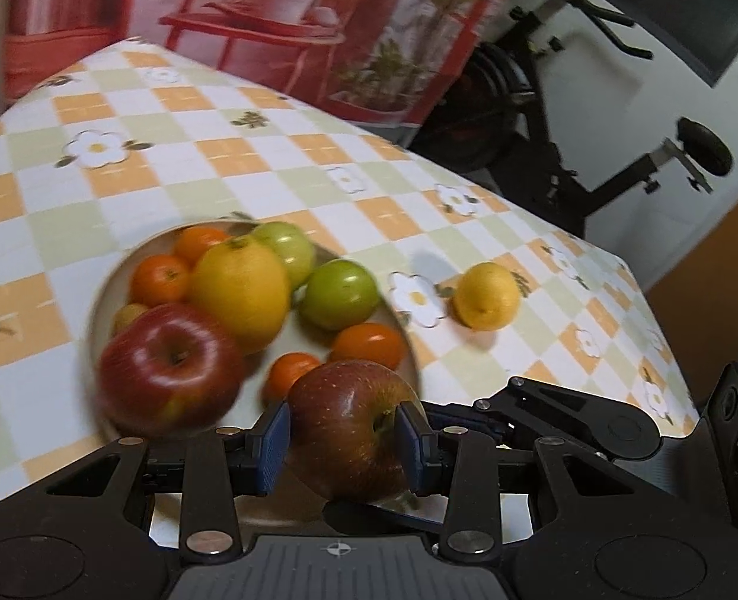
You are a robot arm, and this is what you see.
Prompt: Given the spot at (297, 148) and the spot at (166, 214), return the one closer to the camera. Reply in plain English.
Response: the spot at (166, 214)

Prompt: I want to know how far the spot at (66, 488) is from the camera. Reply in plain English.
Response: I'd say 68 millimetres.

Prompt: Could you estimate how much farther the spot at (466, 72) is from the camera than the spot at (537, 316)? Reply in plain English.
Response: 884 millimetres farther.

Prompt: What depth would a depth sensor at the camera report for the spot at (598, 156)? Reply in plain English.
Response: It's about 1374 millimetres away.

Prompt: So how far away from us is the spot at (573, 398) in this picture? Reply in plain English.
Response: Roughly 206 millimetres from the viewpoint.

